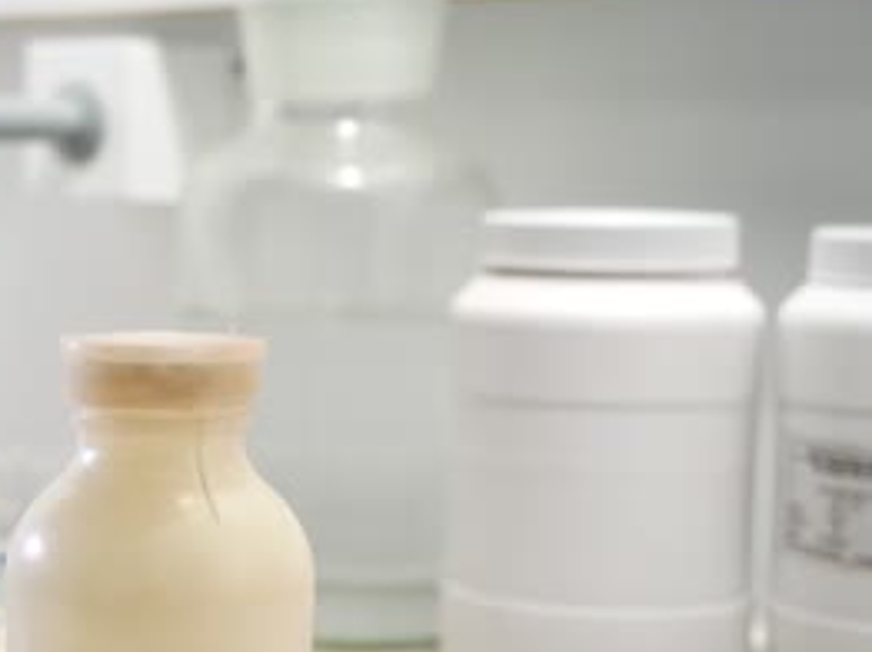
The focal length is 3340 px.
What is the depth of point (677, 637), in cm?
124.6
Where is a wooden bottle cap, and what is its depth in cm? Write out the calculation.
Position in the image: (164, 370)
Edge pixels: (68, 370), (257, 374)
Span in the image = sqrt((257 - 68)**2 + (374 - 370)**2) = 189 px
Physical span ~ 5.2 cm
Depth = focal length * physical span / span in the image = 3340 * 5.2 / 189 = 91.9 cm
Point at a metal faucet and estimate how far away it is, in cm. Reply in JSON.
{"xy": [1, 128], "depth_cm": 152.6}
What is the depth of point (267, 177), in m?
1.429
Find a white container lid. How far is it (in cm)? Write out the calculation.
Position in the image: (610, 241)
Edge pixels: (484, 241), (737, 241)
Span in the image = 737 - 484 = 253 px
Physical span ~ 9.4 cm
Depth = focal length * physical span / span in the image = 3340 * 9.4 / 253 = 124.1 cm
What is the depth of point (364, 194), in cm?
142.1
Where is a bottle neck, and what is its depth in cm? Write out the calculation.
Position in the image: (161, 437)
Edge pixels: (78, 434), (244, 440)
Span in the image = sqrt((244 - 78)**2 + (440 - 434)**2) = 166 px
Physical span ~ 4.6 cm
Depth = focal length * physical span / span in the image = 3340 * 4.6 / 166 = 92.6 cm
